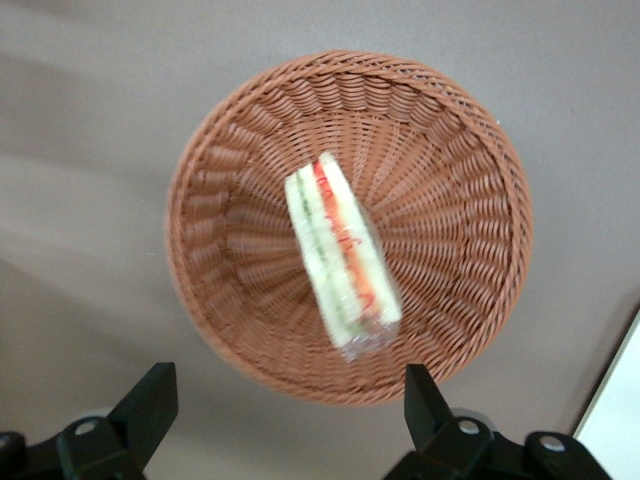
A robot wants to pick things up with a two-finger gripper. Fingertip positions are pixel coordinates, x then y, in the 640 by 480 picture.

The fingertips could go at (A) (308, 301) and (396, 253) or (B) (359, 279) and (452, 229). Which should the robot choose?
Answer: A

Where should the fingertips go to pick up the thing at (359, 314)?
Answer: [[305, 290], [395, 256]]

